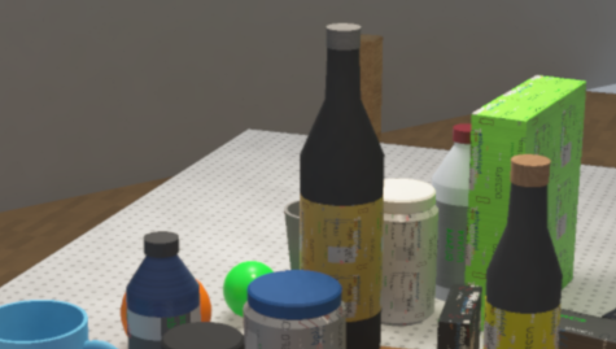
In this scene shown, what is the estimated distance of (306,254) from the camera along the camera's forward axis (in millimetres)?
1255

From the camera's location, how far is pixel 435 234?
133.8 cm

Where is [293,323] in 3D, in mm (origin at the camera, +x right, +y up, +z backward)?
(-12, -123, -1148)

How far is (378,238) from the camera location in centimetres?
125.1

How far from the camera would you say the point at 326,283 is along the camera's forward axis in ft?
3.897

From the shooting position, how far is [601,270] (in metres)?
1.493

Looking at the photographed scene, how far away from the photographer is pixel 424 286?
4.401ft

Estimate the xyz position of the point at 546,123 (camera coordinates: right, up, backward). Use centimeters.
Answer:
(22.4, 4.7, -131.0)

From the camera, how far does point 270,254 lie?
60.49 inches

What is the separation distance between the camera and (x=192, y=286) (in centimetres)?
116.5

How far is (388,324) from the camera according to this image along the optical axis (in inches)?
53.18
